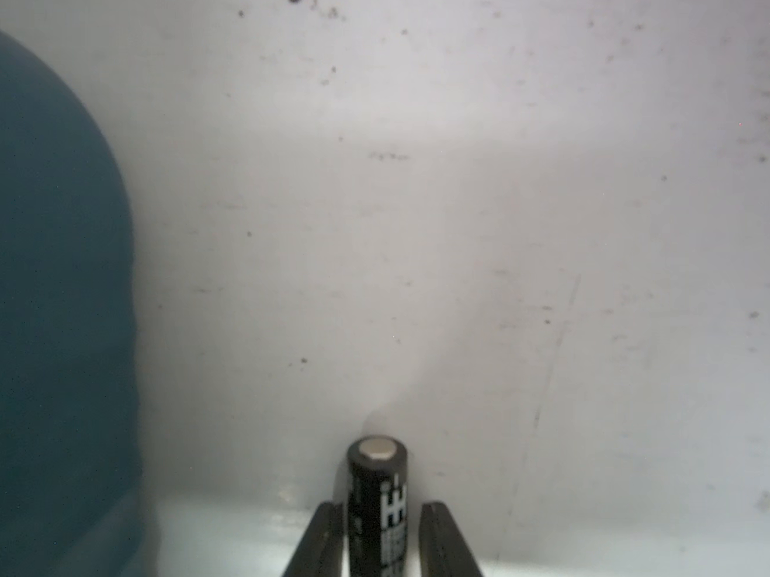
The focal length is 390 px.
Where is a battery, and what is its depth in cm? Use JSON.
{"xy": [377, 511], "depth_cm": 8.5}
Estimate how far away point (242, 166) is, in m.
0.087
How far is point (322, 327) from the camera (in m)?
0.092
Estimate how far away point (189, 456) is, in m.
0.099
